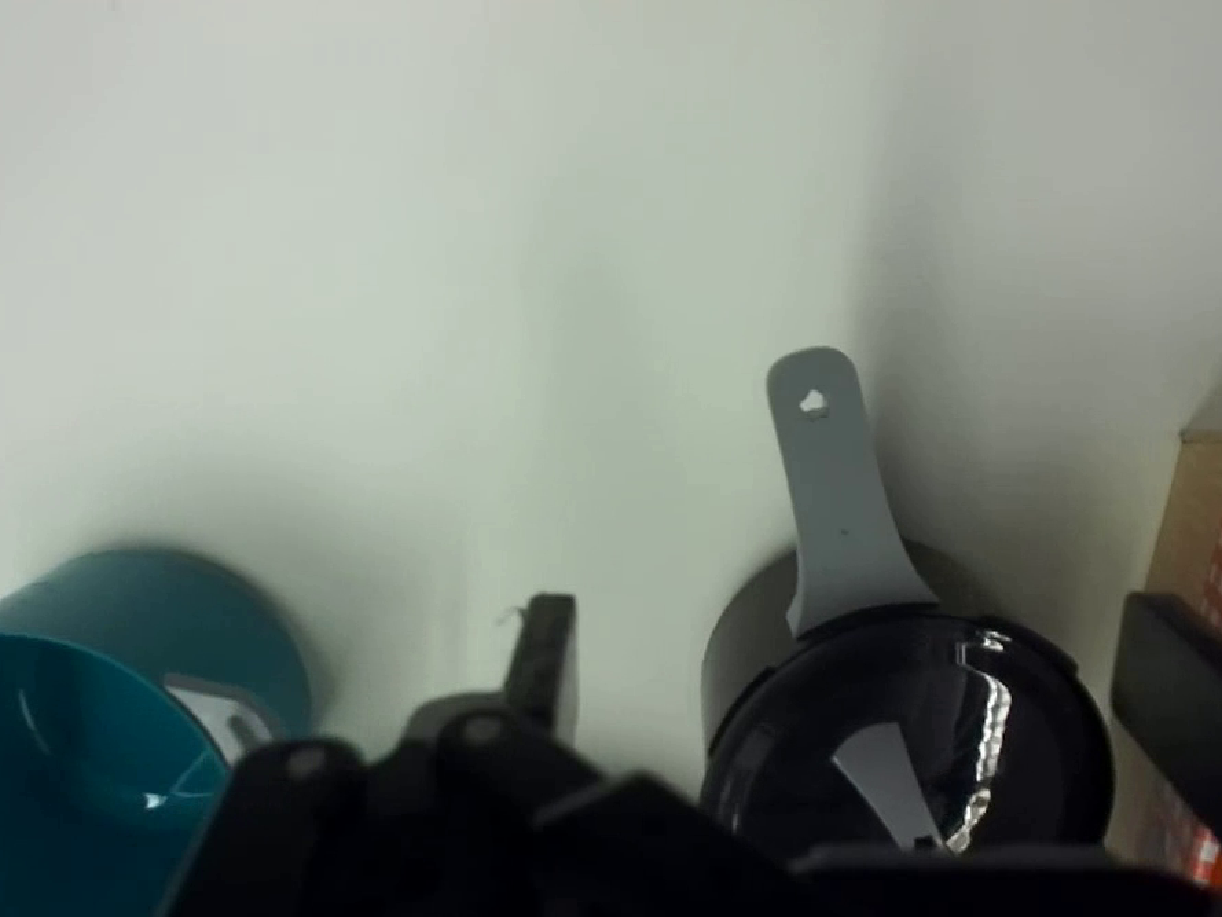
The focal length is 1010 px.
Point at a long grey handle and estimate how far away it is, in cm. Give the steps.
Location: (843, 510)
Edge pixels: (797, 352), (862, 610)
Apparent size = √((862 − 797)² + (610 − 352)²) = 266 px
Real size ≈ 7.5 cm
Depth = focal length × real size ÷ apparent size = 1010 × 7.5 ÷ 266 = 28.5 cm
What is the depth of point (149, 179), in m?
0.31
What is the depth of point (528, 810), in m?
0.10
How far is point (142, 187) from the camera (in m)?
0.31
